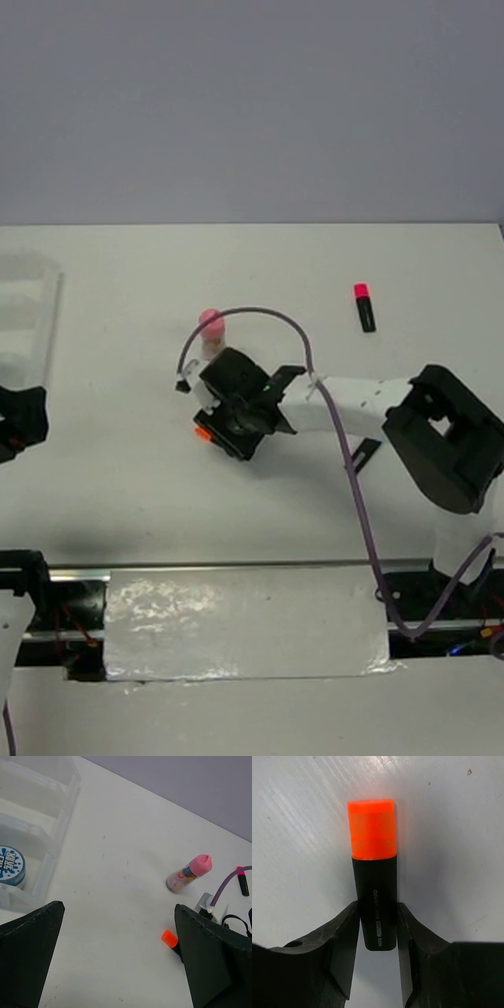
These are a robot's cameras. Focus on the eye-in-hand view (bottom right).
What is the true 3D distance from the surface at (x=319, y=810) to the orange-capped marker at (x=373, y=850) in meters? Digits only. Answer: 0.043
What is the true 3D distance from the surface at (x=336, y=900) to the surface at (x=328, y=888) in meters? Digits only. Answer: 0.011
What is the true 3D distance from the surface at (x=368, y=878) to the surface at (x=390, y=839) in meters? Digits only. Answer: 0.027
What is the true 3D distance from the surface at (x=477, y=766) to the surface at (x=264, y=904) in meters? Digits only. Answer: 0.168
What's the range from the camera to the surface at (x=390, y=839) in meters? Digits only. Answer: 0.120
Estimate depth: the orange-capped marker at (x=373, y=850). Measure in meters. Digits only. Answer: 0.118
